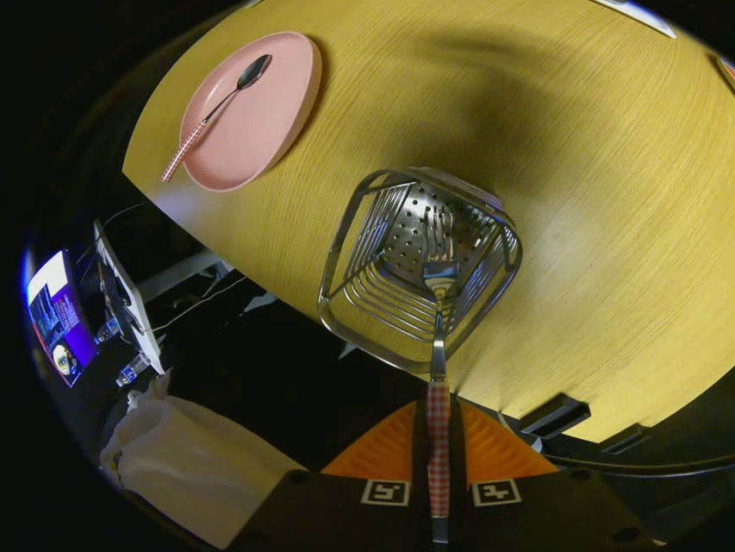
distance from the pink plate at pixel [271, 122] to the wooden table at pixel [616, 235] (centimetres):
30.7
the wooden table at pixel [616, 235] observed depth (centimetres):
14.0
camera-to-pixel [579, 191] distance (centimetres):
14.3
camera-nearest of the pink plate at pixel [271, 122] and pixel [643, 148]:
pixel [643, 148]
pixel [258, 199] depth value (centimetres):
26.9
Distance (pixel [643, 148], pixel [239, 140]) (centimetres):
35.1
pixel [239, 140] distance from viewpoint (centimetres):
23.9
